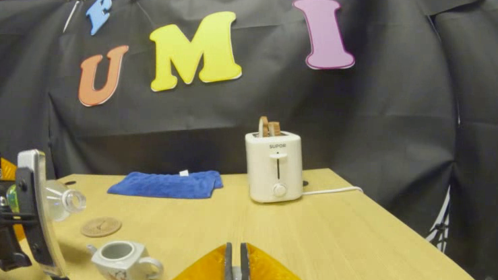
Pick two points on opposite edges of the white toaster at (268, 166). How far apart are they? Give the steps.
True span ≈ 12.1 cm
Edges: (247, 168), (301, 165)
Span in pixels = √((301 − 247)² + (168 − 165)²) = 54 px
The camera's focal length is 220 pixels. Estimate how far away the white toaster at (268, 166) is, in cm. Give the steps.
Depth = focal length × true span / span in pixels = 220 × 12.1 / 54 = 49.3 cm
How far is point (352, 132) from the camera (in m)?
0.62
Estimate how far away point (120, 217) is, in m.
0.42
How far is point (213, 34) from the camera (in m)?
0.66
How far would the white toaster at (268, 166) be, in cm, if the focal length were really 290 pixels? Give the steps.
Depth = focal length × true span / span in pixels = 290 × 12.1 / 54 = 65.0 cm
